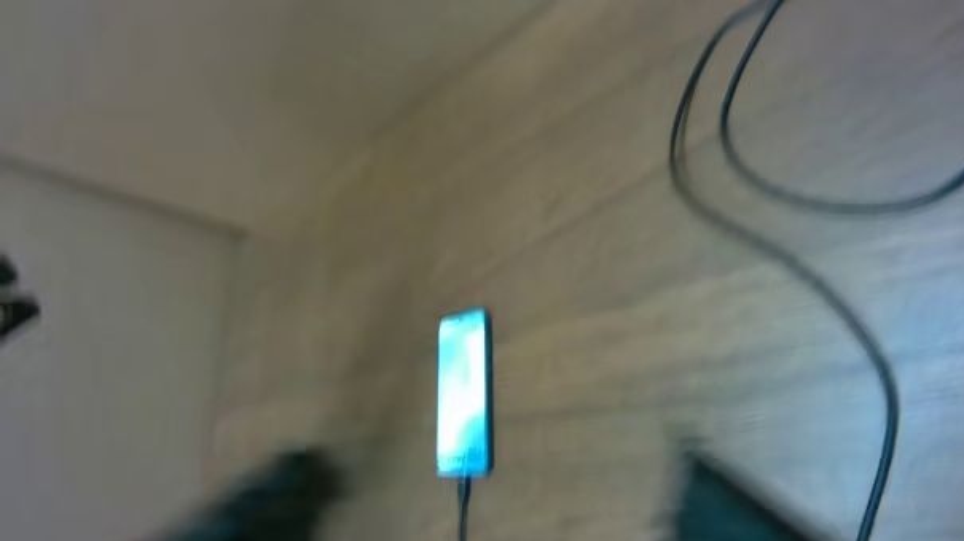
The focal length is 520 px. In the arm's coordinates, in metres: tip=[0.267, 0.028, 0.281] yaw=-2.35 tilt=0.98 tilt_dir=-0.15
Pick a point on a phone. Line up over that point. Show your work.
Phone: pixel (462, 390)
Spot straight below the gripper: (832, 456)
Gap right in the image ≈ -0.316 m
Gap up in the image ≈ 0.059 m
Image right, in the arm's axes = (cos(yaw), sin(yaw)) = (cos(-2.35), sin(-2.35)) = (-0.703, -0.711)
Image up, in the arm's axes = (-sin(yaw), cos(yaw)) = (0.711, -0.703)
Move = gap right × image right + gap up × image up = -0.316 × (-0.703, -0.711) + 0.059 × (0.711, -0.703) = (0.264, 0.183) m
New position = tip + move = (0.267, 0.028) + (0.264, 0.183) = (0.531, 0.211) m
Distance to move = √(0.264² + 0.183²) = 0.321 m
Already lined up (within 0.02 m)? 0.321 ≥ 0.02, so no
